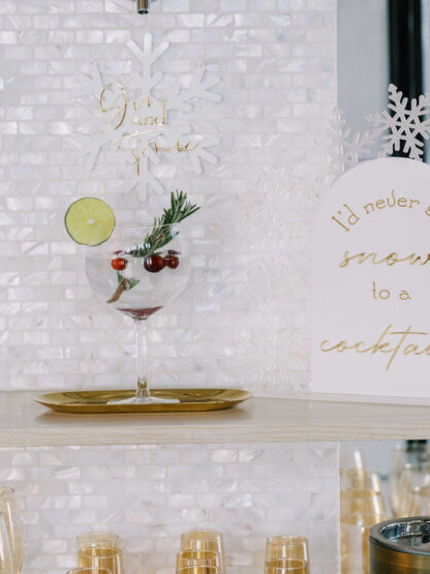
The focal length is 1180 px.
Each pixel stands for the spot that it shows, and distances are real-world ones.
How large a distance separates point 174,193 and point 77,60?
21cm

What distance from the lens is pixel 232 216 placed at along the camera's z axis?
4.86 ft

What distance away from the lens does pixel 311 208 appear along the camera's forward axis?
144cm

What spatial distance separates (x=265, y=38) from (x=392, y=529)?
2.04 feet

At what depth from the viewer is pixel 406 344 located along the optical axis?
1.36 m

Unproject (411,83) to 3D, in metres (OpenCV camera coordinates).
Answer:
(0.34, -0.35, 2.02)

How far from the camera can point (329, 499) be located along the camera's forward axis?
1.52m

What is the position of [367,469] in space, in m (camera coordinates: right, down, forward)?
(0.26, 0.31, 2.04)

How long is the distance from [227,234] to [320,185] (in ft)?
0.45

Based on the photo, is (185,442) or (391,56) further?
(391,56)

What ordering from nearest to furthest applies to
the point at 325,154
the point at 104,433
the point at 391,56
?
the point at 104,433, the point at 325,154, the point at 391,56

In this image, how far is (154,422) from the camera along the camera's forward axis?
1274 millimetres

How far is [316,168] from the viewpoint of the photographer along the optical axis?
1470 millimetres

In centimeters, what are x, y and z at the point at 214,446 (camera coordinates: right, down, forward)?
(0, 20, 152)

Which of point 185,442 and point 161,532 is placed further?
point 161,532

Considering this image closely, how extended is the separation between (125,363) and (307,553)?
33 cm

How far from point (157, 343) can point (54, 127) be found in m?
0.30

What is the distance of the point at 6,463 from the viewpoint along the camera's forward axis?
151cm

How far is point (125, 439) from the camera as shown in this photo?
124 centimetres

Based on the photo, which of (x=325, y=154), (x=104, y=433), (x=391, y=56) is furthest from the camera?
(x=391, y=56)

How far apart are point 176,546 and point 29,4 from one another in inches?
28.1

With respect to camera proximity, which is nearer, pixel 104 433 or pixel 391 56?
pixel 104 433

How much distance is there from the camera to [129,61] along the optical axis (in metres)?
1.47
